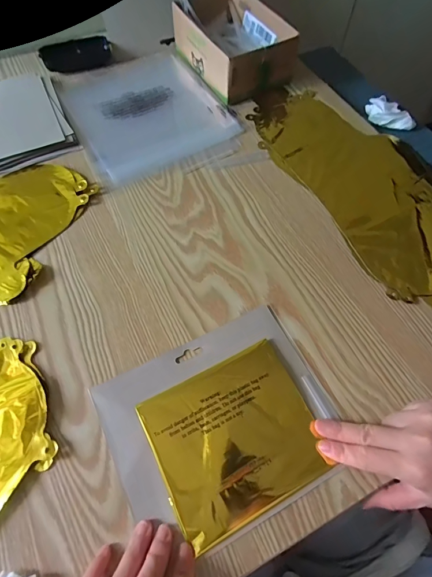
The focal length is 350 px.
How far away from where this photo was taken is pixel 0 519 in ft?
0.951

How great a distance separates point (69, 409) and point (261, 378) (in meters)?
0.182

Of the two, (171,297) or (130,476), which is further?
(171,297)

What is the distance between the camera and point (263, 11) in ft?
1.860

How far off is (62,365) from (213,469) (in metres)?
0.176

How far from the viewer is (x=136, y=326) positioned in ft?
1.210

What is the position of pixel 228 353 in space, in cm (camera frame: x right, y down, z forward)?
(1.3, 6.5, 35.0)

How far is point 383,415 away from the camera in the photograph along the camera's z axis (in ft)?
1.058

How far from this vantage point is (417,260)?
394 millimetres

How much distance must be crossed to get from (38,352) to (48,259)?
0.374 ft

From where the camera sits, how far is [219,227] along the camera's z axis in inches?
16.93

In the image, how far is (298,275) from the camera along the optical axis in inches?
15.62

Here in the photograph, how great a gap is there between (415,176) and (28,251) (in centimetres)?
51.2

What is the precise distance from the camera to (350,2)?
826mm

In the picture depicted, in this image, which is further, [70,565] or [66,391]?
[66,391]

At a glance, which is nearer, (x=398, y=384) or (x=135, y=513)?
(x=135, y=513)

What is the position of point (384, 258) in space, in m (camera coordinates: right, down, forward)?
(0.195, -0.035, 0.400)

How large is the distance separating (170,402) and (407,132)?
20.91 inches

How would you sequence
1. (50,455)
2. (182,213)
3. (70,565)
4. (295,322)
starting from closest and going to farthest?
(70,565)
(50,455)
(295,322)
(182,213)

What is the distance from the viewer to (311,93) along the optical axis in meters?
0.556

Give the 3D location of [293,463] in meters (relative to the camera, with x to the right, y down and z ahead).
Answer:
(0.067, 0.152, 0.305)

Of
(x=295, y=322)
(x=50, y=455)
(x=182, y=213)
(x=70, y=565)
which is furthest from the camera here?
(x=182, y=213)

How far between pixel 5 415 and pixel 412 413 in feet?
1.170
